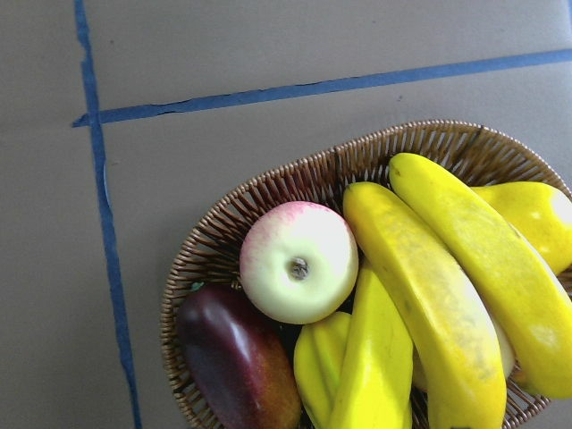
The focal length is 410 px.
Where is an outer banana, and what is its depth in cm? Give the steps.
Position in the image: (440, 306)
Edges: (401, 315), (472, 286)
Size in pixels = √((472 − 401)² + (315 − 286)²) = 77 px
True size ≈ 4.3 cm
Depth = focal length × true size / size in pixels = 410 × 4.3 / 77 = 22.9 cm
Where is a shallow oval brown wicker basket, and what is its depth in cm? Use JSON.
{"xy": [481, 155], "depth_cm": 30.7}
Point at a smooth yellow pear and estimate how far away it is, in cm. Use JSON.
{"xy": [537, 207], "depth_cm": 26.3}
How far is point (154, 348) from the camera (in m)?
0.323
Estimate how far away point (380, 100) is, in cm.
33.5
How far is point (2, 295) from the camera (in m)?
0.319
